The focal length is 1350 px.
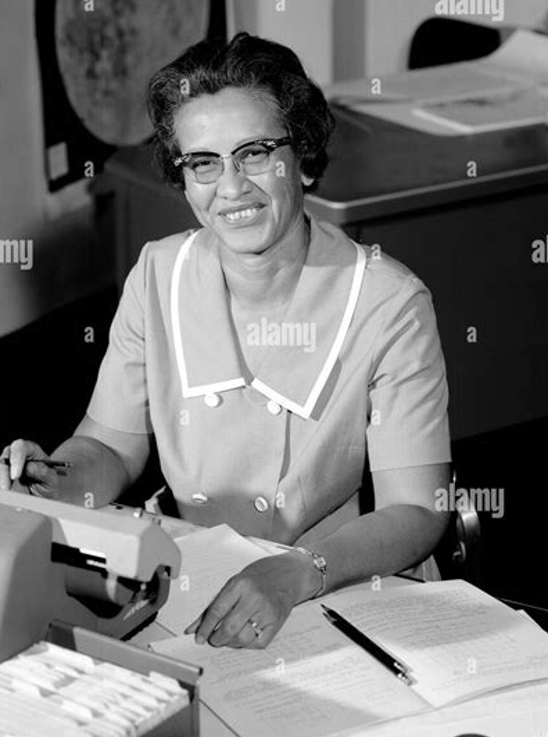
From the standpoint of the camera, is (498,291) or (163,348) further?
(498,291)

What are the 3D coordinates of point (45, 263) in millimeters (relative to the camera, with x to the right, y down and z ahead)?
(-825, -377, 4855)

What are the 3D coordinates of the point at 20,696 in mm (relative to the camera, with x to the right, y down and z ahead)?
(-237, 307, 1260)

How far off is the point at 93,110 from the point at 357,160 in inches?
63.0

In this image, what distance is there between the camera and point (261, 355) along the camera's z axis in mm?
2166

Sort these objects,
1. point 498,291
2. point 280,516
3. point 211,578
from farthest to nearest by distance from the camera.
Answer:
1. point 498,291
2. point 280,516
3. point 211,578

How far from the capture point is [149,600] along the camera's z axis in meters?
1.48

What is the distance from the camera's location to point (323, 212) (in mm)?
3342

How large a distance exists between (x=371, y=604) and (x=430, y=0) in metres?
4.31

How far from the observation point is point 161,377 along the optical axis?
219cm

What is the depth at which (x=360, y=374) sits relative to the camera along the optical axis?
2.08 metres

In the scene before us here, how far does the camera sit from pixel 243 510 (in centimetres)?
218

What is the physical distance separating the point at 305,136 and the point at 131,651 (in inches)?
39.9

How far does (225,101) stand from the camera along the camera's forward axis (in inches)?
78.9

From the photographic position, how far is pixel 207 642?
159cm

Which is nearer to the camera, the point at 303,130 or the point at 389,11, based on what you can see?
the point at 303,130

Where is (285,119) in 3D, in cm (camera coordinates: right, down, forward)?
(2, -38, 204)

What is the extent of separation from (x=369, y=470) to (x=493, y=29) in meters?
2.97

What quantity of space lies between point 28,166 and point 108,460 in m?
2.71

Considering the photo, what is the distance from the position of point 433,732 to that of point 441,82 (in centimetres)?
323

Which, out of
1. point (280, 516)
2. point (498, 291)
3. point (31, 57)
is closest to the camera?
point (280, 516)

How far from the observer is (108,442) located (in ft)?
7.28

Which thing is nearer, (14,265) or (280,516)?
(280,516)
